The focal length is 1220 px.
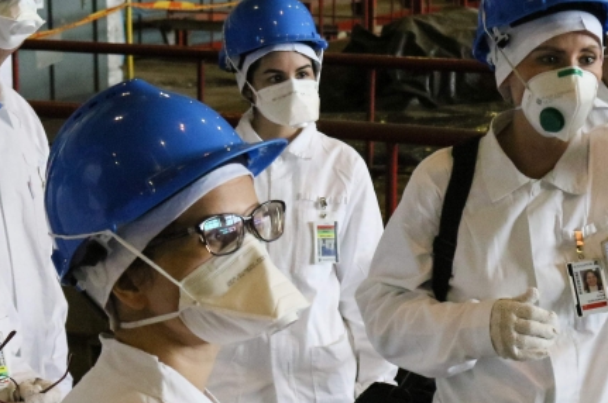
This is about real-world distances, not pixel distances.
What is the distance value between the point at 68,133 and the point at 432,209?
46.4 inches

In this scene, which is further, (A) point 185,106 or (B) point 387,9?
(B) point 387,9

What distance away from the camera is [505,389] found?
269 cm

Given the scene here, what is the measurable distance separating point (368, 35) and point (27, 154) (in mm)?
7870

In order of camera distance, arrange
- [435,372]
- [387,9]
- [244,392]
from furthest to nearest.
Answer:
[387,9]
[244,392]
[435,372]

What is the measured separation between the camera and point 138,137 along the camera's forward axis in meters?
1.82

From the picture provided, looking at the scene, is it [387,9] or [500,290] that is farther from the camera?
[387,9]

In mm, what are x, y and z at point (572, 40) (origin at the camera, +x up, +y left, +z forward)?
(379, -629, 2919)

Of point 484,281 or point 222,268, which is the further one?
point 484,281

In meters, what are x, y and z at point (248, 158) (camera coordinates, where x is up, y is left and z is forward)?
(0.07, 0.09, 1.92)

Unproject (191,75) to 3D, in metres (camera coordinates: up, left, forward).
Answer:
(1.52, 1.36, 14.74)

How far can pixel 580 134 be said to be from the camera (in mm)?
2947

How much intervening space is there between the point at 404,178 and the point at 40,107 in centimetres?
339

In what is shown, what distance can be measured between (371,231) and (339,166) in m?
0.23

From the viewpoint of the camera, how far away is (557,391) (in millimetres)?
2657

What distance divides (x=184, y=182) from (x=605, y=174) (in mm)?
1349

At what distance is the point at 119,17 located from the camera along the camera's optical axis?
13630mm

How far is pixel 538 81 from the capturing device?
9.30ft

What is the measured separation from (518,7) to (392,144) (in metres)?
1.86

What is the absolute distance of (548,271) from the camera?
2.75 meters

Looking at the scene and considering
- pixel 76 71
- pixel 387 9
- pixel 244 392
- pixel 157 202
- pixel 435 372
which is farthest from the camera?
pixel 387 9

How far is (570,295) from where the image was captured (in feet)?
8.98

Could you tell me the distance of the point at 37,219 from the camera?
3713 mm
